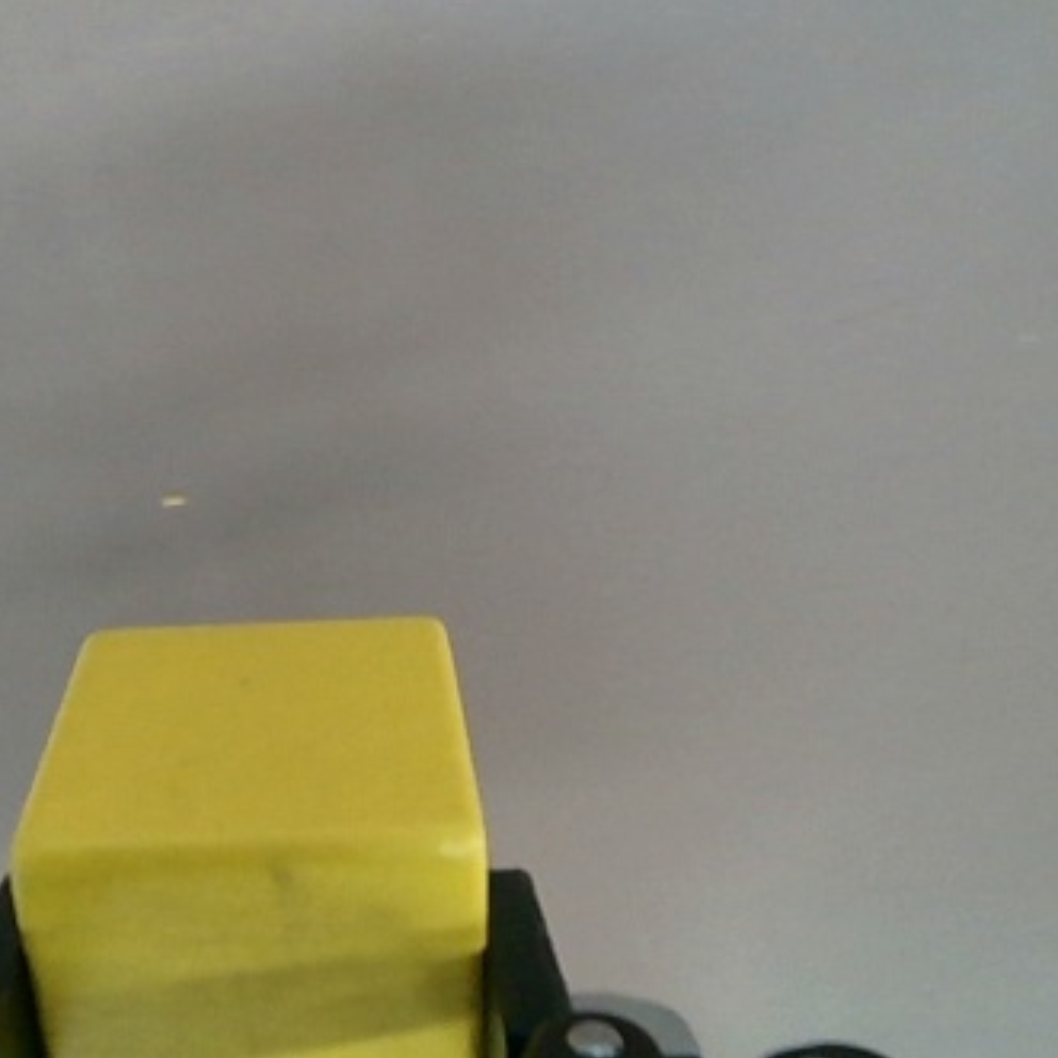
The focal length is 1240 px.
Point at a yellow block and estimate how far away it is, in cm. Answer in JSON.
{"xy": [254, 823], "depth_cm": 12.7}
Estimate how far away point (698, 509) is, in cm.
46.0
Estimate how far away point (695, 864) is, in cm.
52.3
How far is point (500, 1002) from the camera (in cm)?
12.5
